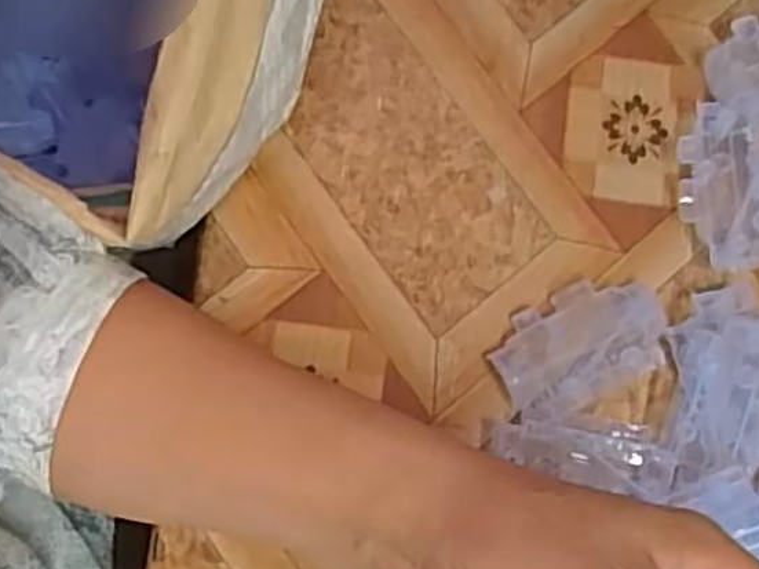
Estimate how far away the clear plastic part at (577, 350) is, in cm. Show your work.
Opposite edges: (504, 388), (660, 303)
Real size ≈ 6.9 cm
Size in pixels = √((660 - 504)² + (388 - 303)²) = 178 px
Focal length ≈ 920 px
Distance = focal length × real size / size in pixels = 920 × 6.9 / 178 = 35.7 cm
